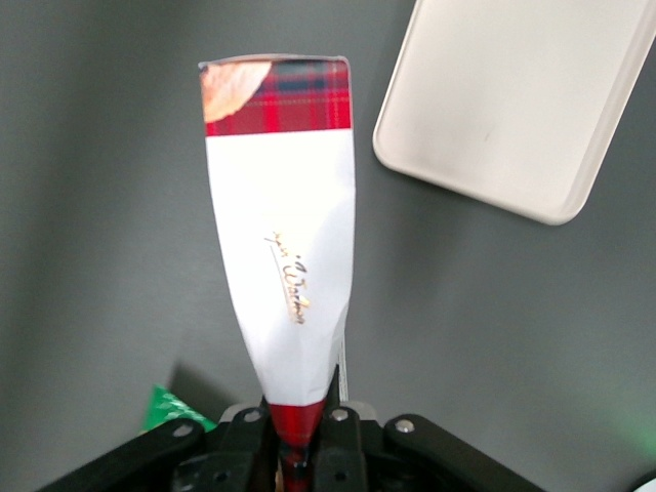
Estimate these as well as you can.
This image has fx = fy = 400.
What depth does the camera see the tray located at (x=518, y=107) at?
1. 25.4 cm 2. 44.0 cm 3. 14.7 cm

2

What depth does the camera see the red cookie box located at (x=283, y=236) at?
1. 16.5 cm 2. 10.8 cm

2

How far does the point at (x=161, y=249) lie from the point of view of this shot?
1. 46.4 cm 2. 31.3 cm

1

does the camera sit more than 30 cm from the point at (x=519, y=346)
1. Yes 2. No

1

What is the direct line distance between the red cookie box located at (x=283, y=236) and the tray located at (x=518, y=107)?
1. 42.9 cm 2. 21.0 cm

1

